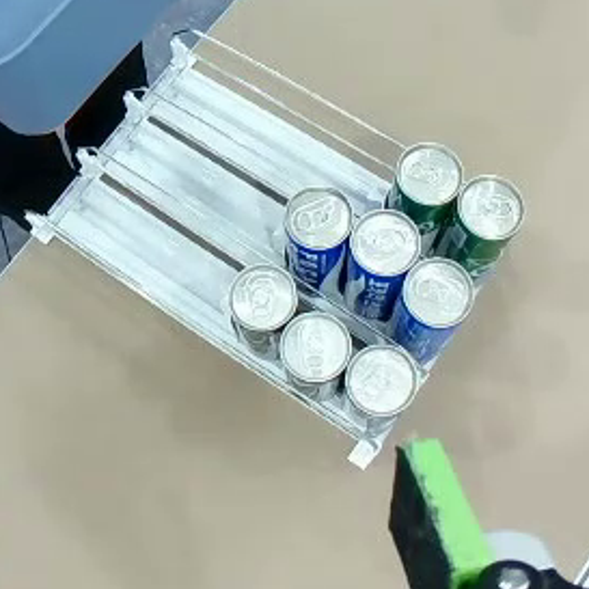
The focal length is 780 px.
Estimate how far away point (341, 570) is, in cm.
59.9
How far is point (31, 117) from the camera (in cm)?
48.9
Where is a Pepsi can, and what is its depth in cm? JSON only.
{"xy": [318, 212], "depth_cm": 56.8}
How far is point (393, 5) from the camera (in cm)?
78.6
